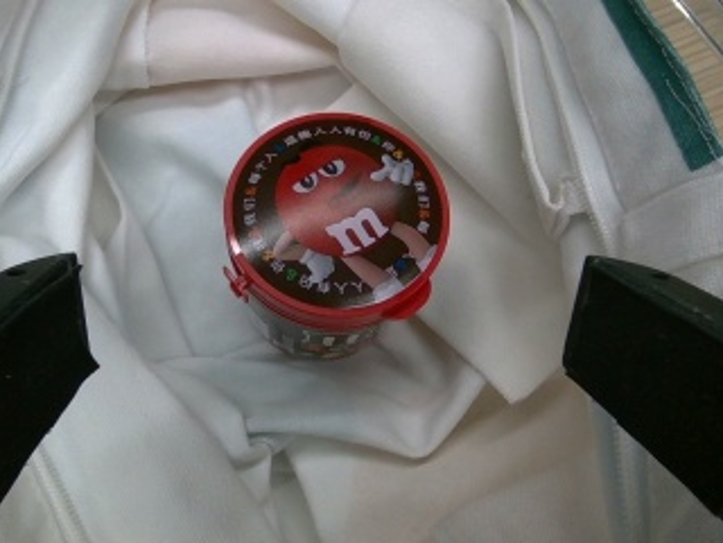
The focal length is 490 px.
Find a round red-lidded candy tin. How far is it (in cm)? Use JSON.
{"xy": [335, 197], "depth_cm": 13.9}
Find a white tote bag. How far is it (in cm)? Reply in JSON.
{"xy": [80, 111], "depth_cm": 19.0}
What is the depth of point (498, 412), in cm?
19.6
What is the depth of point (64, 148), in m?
0.187
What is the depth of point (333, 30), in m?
0.207
